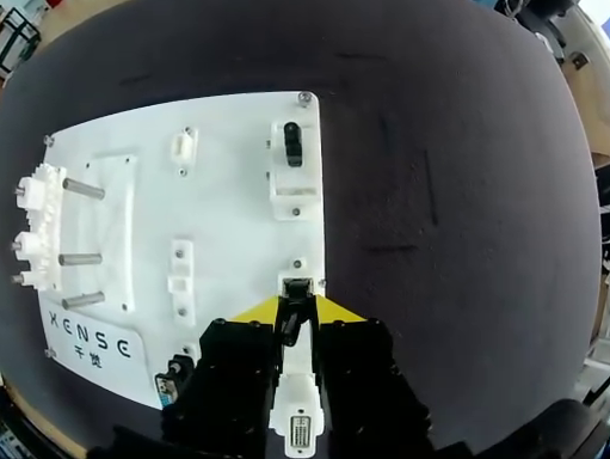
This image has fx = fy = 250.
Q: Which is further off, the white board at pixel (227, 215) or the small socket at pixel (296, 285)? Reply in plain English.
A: It would be the white board.
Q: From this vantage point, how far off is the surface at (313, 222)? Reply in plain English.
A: I'd estimate 15.7 centimetres.
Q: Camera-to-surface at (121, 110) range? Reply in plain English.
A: Its depth is about 16.6 centimetres.
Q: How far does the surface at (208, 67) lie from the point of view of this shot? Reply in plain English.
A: 17.0 centimetres, roughly.
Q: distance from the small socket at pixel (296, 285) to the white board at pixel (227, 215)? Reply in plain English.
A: The distance is about 6.8 centimetres.
